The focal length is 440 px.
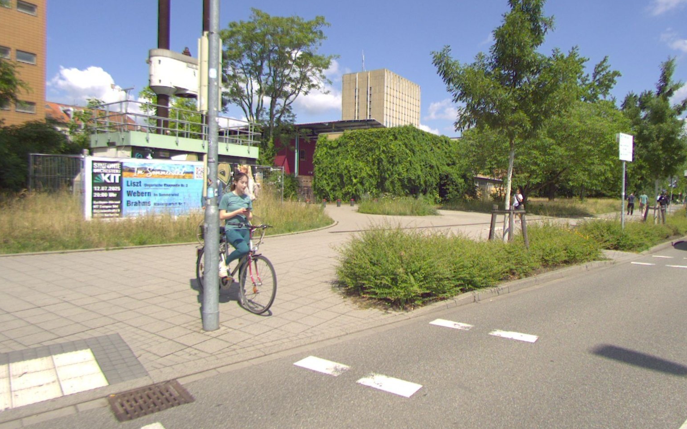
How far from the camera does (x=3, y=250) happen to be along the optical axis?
8682 millimetres

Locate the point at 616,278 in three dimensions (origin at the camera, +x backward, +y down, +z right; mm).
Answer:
(-8120, 1146, 5111)

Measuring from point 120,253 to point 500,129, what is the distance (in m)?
7.78

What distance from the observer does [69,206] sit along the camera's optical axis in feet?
37.6

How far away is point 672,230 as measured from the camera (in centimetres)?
1542

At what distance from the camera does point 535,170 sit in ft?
93.1

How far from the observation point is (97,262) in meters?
8.07

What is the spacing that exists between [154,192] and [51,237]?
11.4 feet

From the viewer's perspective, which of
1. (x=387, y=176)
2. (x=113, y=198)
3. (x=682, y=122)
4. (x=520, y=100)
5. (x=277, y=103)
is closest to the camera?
(x=520, y=100)

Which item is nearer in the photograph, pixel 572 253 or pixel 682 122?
pixel 572 253

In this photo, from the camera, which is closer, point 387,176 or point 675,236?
point 675,236

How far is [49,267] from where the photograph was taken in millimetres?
7493

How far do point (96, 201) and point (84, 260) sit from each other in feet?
14.1

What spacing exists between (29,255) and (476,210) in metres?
24.7

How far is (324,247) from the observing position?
34.6 feet

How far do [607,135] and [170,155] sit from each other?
77.0 ft

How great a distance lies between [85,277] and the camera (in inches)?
274

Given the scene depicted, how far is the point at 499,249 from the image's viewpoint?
25.1 feet

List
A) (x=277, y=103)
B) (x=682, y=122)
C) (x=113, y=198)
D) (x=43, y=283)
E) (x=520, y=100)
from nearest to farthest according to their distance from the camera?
(x=43, y=283) < (x=520, y=100) < (x=113, y=198) < (x=682, y=122) < (x=277, y=103)

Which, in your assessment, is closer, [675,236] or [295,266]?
[295,266]

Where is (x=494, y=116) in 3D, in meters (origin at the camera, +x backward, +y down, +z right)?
(-8.81, -1.92, 3.07)

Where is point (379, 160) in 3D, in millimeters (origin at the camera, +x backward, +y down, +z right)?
(-34053, -3989, 2846)

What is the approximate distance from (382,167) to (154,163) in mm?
22190
